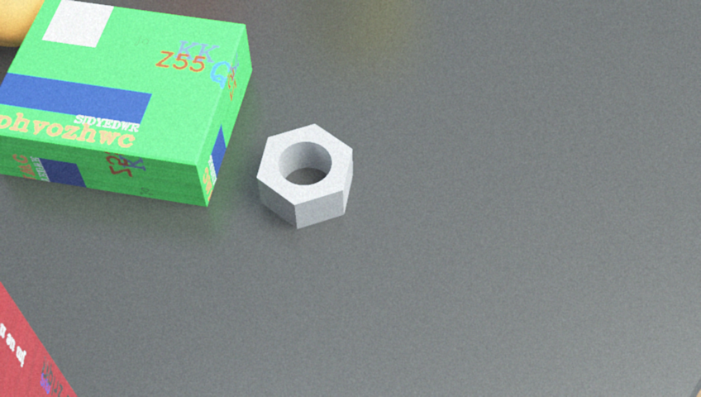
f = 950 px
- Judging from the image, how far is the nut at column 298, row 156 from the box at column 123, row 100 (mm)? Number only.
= 68
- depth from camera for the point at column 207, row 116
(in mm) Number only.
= 349
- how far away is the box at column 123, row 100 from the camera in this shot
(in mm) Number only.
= 353
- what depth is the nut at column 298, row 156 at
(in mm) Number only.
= 364
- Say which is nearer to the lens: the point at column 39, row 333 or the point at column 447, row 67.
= point at column 39, row 333
